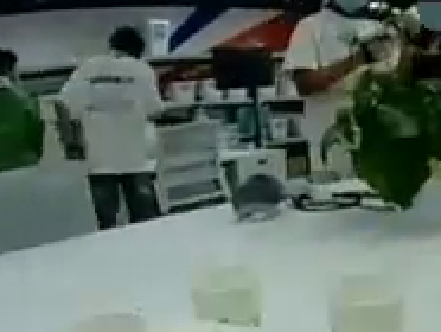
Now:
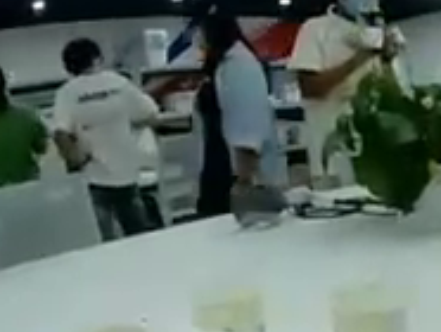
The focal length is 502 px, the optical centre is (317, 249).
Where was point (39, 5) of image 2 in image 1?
out of view
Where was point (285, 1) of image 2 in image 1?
out of view
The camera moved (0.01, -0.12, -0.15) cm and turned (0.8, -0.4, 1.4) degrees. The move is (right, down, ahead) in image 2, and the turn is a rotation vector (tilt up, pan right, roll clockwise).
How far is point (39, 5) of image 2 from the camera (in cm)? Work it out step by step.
Match in image 1: out of view, so can't triangulate
Estimated depth ≈ 431.7 cm
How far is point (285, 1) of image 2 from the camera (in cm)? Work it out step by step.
Match in image 1: out of view, so can't triangulate
Estimated depth ≈ 591.2 cm
